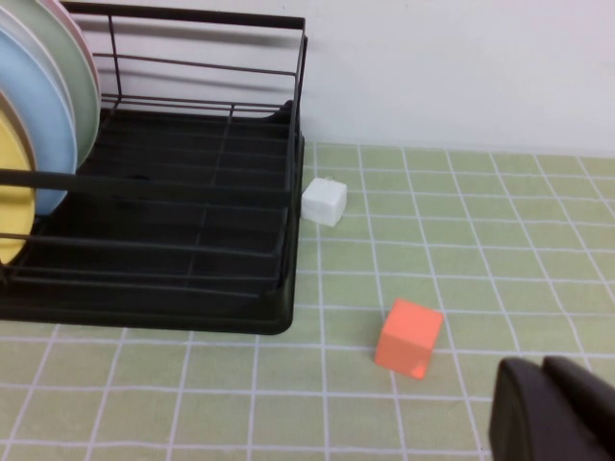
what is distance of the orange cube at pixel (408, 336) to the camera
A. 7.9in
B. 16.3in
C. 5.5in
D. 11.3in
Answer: B. 16.3in
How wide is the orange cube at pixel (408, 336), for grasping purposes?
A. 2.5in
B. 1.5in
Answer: B. 1.5in
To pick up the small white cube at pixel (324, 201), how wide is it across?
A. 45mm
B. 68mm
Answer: A. 45mm
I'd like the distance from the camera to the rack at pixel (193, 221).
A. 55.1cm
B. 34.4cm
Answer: A. 55.1cm
